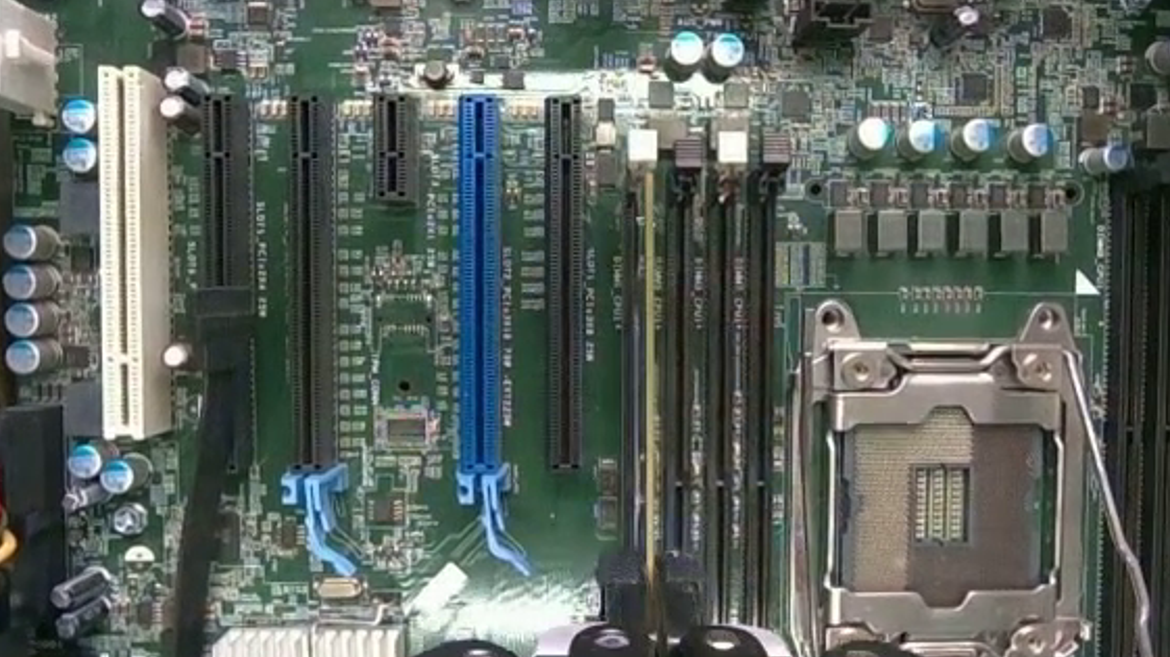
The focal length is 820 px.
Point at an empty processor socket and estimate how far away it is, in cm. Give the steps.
Position in the image: (941, 474)
Edges: (826, 497), (1085, 497)
Size in the image = 1085 - 826 = 259 px
Actual size ≈ 6.9 cm
Distance from the camera = focal length × actual size / size in the image = 820 × 6.9 / 259 = 21.8 cm
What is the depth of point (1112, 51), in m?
0.209
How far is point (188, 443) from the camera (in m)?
0.204
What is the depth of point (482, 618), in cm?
20.8
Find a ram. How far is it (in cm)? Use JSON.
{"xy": [649, 357], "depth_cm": 20.2}
